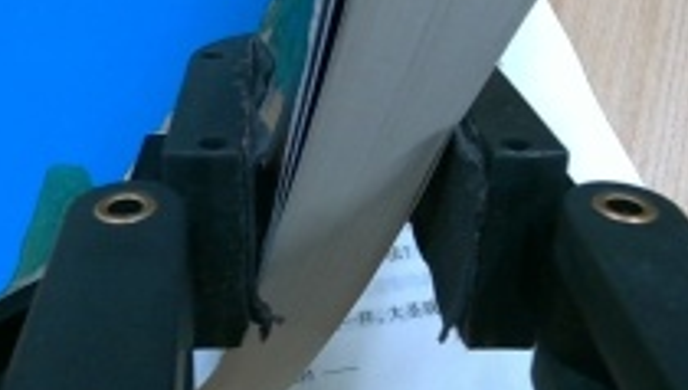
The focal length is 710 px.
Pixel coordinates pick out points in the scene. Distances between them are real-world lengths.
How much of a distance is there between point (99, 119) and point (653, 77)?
147 mm

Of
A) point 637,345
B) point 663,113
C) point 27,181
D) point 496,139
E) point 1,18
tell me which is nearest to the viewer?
point 637,345

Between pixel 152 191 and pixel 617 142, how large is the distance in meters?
0.144

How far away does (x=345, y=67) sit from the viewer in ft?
0.255

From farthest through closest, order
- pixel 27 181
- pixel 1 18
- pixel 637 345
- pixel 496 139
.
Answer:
1. pixel 1 18
2. pixel 27 181
3. pixel 496 139
4. pixel 637 345

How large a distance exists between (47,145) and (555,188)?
0.348 ft

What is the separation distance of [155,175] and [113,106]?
0.067 m

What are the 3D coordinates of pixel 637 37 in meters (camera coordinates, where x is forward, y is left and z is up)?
(0.206, -0.083, 0.045)

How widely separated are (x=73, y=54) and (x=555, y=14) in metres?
0.136

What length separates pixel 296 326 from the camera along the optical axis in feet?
0.338

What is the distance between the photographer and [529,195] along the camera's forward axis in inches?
3.26

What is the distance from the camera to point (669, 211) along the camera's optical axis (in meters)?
0.079

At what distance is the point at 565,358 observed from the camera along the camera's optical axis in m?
0.082

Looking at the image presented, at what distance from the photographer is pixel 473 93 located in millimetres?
88

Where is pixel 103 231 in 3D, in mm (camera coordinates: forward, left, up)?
(71, 24, -4)

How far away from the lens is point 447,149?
9.2 cm

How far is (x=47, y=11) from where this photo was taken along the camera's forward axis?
16.5 centimetres

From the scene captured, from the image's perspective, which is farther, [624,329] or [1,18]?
[1,18]

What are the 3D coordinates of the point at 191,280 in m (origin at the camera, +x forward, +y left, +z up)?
(0.077, 0.017, -0.009)

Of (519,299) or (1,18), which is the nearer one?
(519,299)

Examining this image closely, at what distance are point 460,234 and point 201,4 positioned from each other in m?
0.101

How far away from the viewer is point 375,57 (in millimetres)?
78
